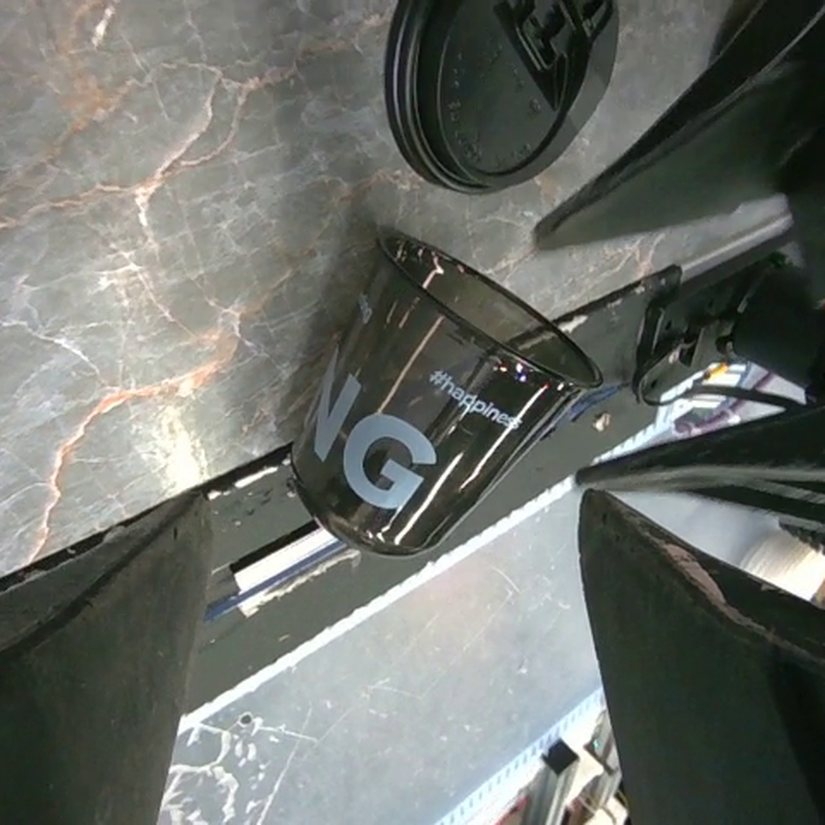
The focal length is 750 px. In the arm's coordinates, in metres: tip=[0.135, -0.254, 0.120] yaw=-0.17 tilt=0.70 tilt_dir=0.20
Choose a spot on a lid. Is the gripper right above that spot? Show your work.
Lid: pixel (499, 64)
Where the gripper would land: (158, 296)
Offset right in the image ≈ 0.119 m
Offset up in the image ≈ 0.051 m
Image right, in the arm's axes = (cos(yaw), sin(yaw)) = (cos(-0.17), sin(-0.17)) = (0.986, -0.169)
Image up, in the arm's axes = (-sin(yaw), cos(yaw)) = (0.169, 0.986)
Move = offset right * image right + offset up * image up = 0.119 * (0.986, -0.169) + 0.051 * (0.169, 0.986) = (0.126, 0.030) m
Target = tip + move = (0.135, -0.254) + (0.126, 0.030) = (0.261, -0.224) m
Length of the move = sqrt(0.126^2 + 0.030^2) = 0.130 m
Lined up (within 0.02 m)? 0.130 >= 0.02, so no
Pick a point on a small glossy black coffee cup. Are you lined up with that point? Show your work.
Small glossy black coffee cup: pixel (458, 373)
Where the gripper would land: (158, 296)
Offset right in the image ≈ 0.060 m
Offset up in the image ≈ -0.017 m
Image right, in the arm's axes = (cos(yaw), sin(yaw)) = (cos(-0.17), sin(-0.17)) = (0.986, -0.169)
Image up, in the arm's axes = (-sin(yaw), cos(yaw)) = (0.169, 0.986)
Move = offset right * image right + offset up * image up = 0.060 * (0.986, -0.169) + (-0.017) * (0.169, 0.986) = (0.056, -0.027) m
Target = tip + move = (0.135, -0.254) + (0.056, -0.027) = (0.191, -0.281) m
Length of the move = sqrt(0.056^2 + (-0.027)^2) = 0.062 m
Lined up (within 0.02 m)? 0.062 >= 0.02, so no
